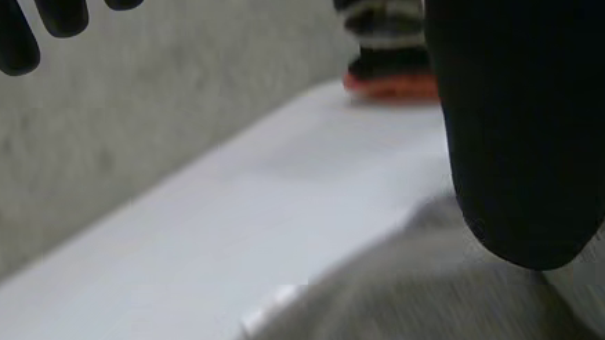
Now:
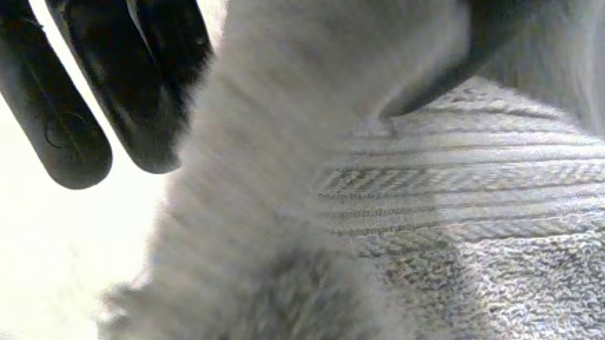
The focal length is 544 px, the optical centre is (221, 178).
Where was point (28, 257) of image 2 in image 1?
out of view
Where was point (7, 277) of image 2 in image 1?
out of view
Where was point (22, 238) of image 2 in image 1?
out of view
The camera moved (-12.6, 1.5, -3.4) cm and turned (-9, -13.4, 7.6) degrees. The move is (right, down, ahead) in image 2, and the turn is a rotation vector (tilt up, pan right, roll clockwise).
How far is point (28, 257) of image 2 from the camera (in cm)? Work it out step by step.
Match in image 1: out of view, so can't triangulate
Estimated depth ≈ 67.7 cm
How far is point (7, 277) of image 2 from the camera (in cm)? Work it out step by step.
Match in image 1: out of view, so can't triangulate
Estimated depth ≈ 66.9 cm
